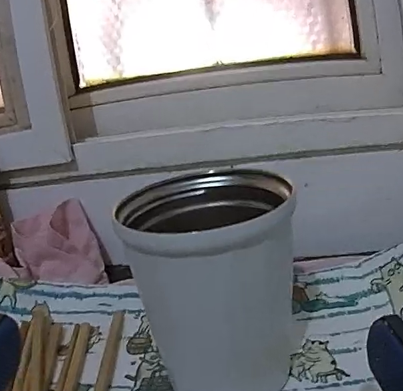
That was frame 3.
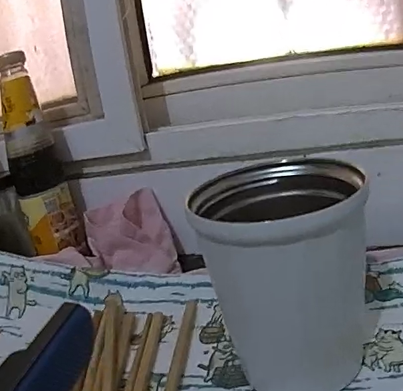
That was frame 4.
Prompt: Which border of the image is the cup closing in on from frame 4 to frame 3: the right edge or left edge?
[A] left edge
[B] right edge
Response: [A] left edge

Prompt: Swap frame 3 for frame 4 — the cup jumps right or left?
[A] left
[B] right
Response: [B] right

